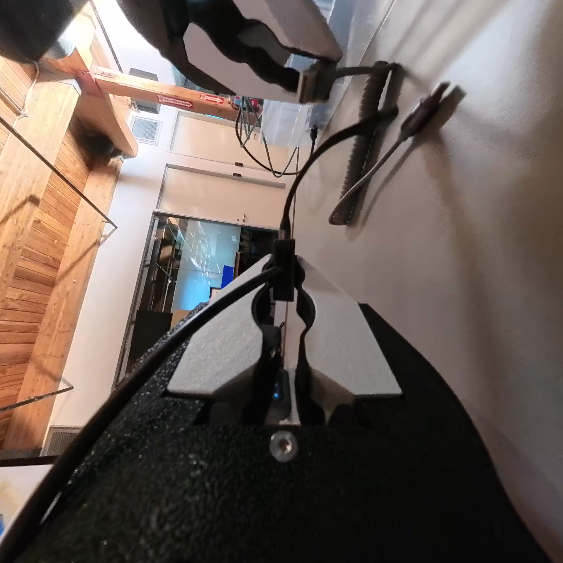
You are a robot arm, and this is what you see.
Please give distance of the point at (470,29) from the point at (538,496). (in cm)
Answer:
Roughly 21.1 centimeters
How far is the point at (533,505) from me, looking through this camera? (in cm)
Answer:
Roughly 7.8 centimeters
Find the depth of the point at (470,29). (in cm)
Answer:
Roughly 12.6 centimeters
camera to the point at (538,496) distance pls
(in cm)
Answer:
Roughly 7.7 centimeters
